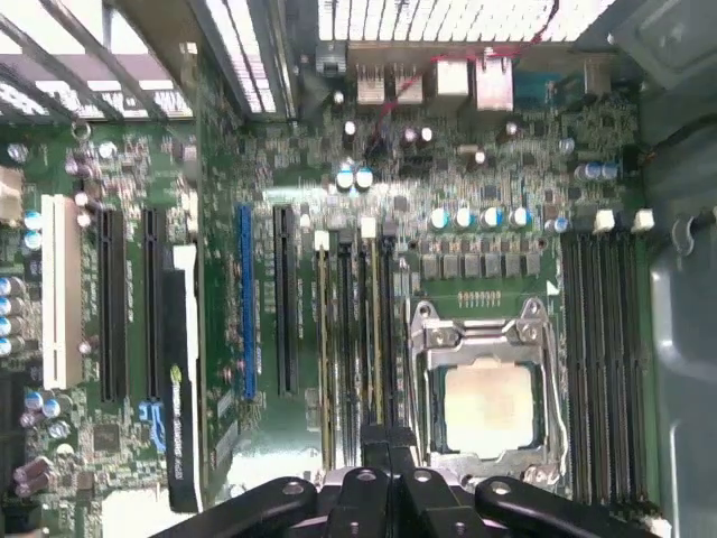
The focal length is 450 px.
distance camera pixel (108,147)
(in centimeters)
21.2 cm

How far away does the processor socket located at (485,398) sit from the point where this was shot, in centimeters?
21.4 cm

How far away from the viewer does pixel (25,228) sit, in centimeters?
20.7 cm

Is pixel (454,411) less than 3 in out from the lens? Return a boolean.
false

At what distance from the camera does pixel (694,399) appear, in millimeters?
207 mm

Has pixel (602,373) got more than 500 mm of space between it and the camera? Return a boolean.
false

